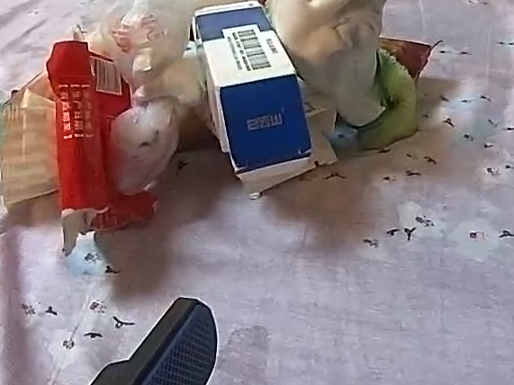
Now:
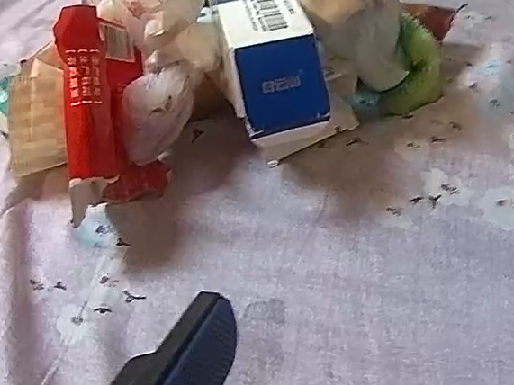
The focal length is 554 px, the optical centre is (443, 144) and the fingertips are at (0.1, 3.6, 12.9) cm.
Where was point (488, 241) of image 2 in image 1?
[461, 272]
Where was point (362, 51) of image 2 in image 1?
[341, 88]
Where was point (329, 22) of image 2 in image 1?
[309, 60]
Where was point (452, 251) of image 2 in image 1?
[427, 282]
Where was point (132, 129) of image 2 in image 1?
[120, 160]
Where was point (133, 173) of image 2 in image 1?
[121, 203]
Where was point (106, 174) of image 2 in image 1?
[97, 205]
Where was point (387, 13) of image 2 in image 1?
[365, 51]
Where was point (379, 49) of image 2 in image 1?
[357, 85]
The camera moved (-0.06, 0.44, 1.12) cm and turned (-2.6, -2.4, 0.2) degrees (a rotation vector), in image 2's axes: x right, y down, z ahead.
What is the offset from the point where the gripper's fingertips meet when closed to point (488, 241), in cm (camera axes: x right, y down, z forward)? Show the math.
Match in image 1: (461, 272)
Lens distortion: small
Corrected for the turn = (461, 272) rotated by (2.6, 2.4, -0.2) degrees = (484, 246)
Shift in y = 246 - 241 = 5 px, too small to triangulate
Depth: about 23.1 cm
Right of the camera = (x - centre x) * depth / focal length = (488 - 443) * 23.1 / 554 = 1.9 cm
Down from the camera = (y - centre y) * depth / focal length = (241 - 144) * 23.1 / 554 = 4.0 cm
Offset = (right, down, depth) - fingertips = (1.9, 4.0, 23.1) - (0.1, 3.6, 12.9) = (1.8, 0.4, 10.2) cm
Would the fingertips close on that exact spot? no
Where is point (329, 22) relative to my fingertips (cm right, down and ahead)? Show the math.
Match in image 1: (309, 60)
Lens distortion: too large to triangulate
Depth: about 23.4 cm
Right of the camera: about -5.0 cm
Down from the camera: about -5.3 cm
Offset = (right, down, depth) - fingertips = (-5.0, -5.3, 23.4) - (0.1, 3.6, 12.9) = (-5.1, -8.9, 10.5) cm
Would the fingertips close on that exact spot? no
